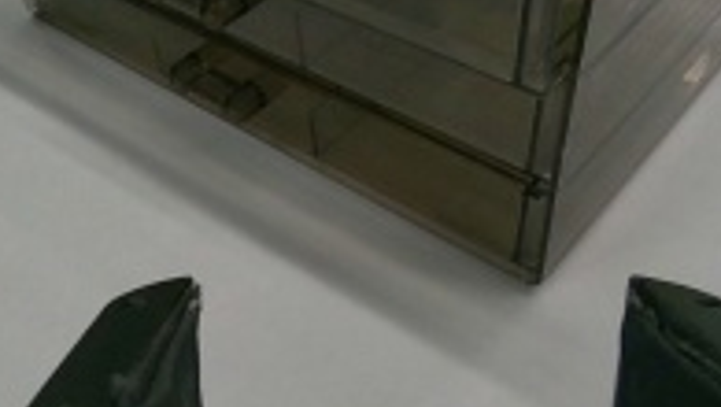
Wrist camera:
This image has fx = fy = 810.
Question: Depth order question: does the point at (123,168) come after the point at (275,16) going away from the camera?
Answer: Yes

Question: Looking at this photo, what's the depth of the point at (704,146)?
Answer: It's about 25.1 centimeters away.

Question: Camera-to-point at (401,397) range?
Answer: I'd estimate 20.0 centimeters.

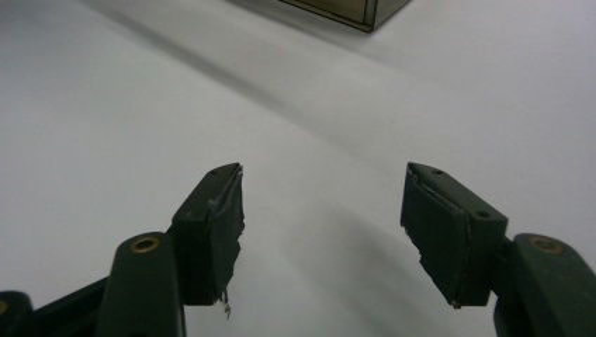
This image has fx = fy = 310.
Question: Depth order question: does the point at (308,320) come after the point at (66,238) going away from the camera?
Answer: No

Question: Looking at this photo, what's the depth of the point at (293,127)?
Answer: It's about 16.4 centimeters away.

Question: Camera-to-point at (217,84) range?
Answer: I'd estimate 18.7 centimeters.

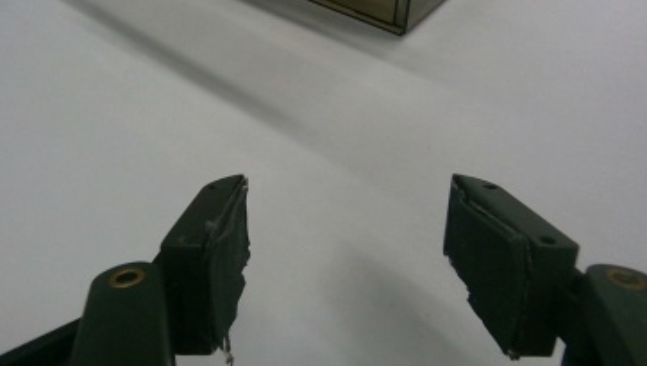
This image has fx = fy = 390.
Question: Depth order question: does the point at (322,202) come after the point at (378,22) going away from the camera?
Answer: No

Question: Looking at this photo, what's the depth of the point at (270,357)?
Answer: It's about 12.3 centimeters away.

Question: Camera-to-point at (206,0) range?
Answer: I'd estimate 24.7 centimeters.

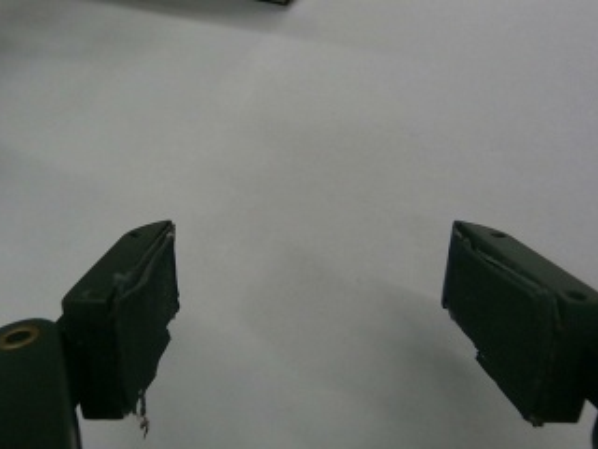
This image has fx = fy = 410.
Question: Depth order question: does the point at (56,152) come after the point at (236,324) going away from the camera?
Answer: Yes

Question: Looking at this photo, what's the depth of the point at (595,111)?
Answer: It's about 15.4 centimeters away.

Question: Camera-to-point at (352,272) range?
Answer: I'd estimate 13.1 centimeters.

